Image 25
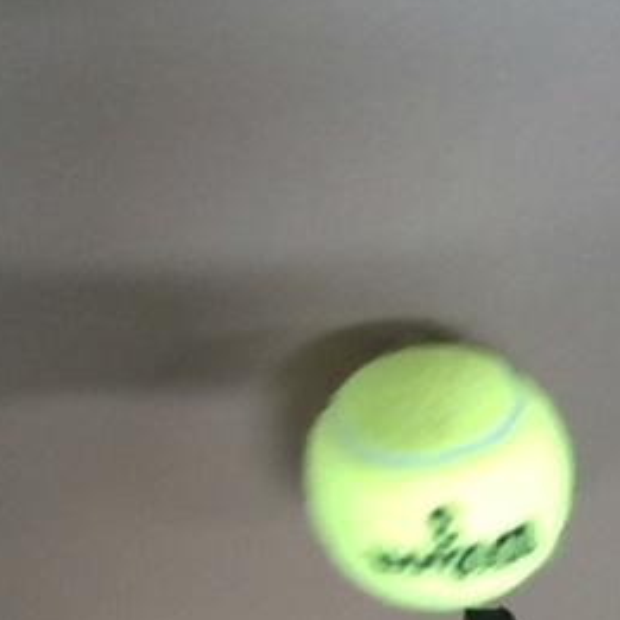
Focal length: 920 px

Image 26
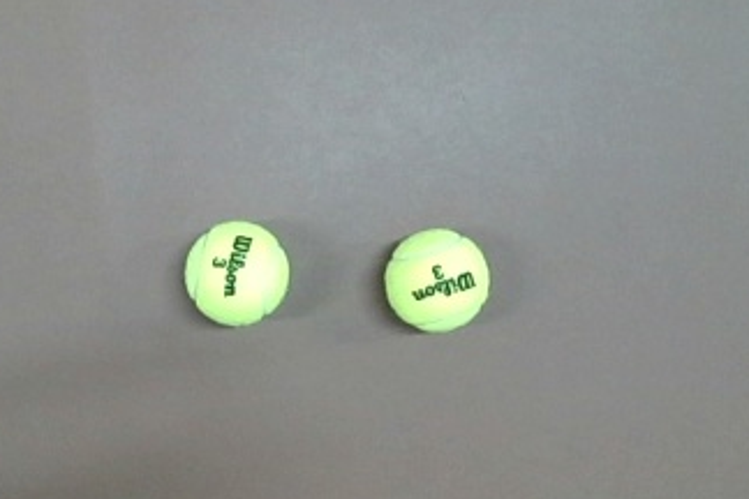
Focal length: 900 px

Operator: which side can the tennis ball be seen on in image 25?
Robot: Right.
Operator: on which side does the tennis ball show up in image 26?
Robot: Left.
